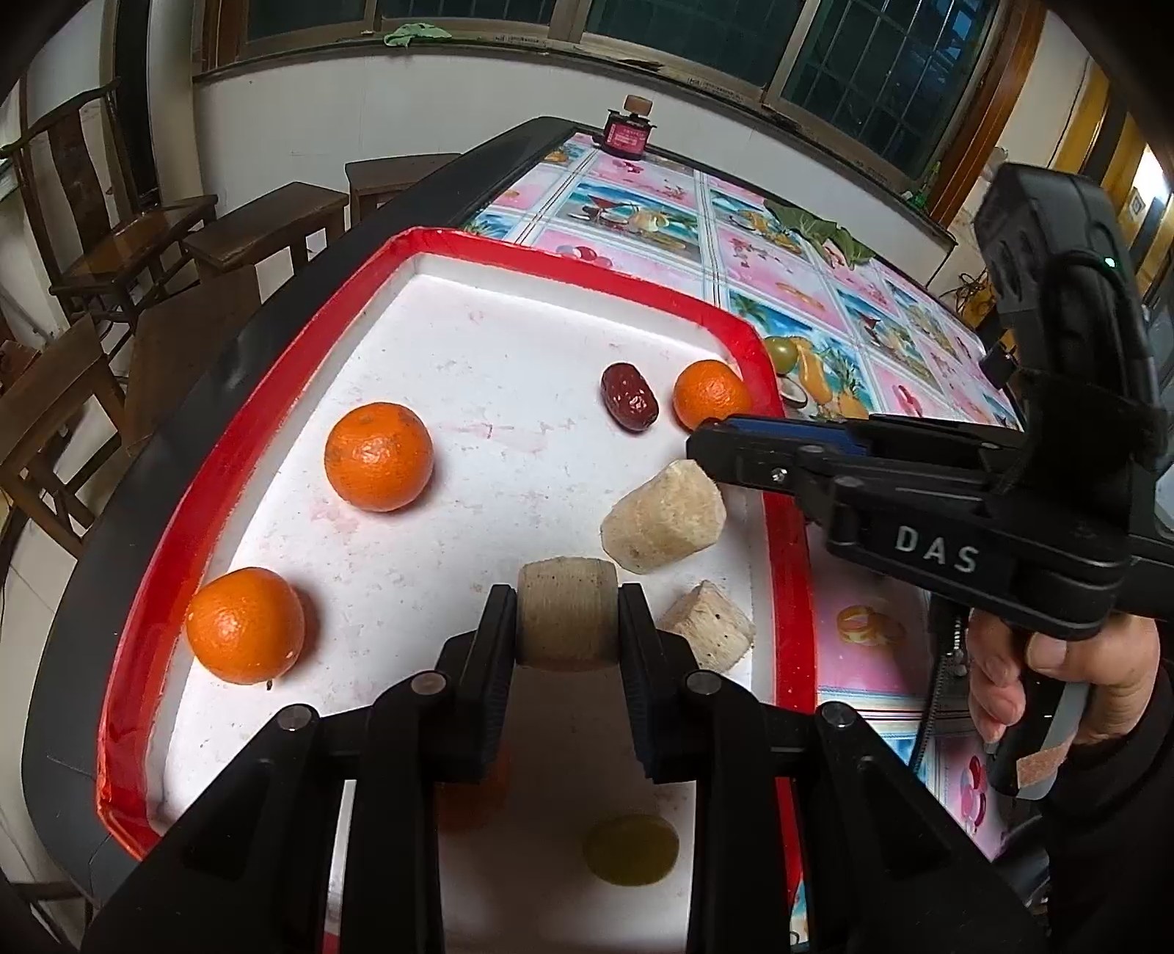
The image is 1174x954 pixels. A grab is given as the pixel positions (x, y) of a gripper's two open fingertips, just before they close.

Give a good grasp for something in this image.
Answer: [[304, 495], [462, 459]]

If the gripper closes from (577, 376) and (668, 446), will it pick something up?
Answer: Yes

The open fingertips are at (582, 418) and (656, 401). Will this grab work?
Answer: Yes

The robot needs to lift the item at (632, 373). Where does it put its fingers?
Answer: [[603, 356], [644, 475]]

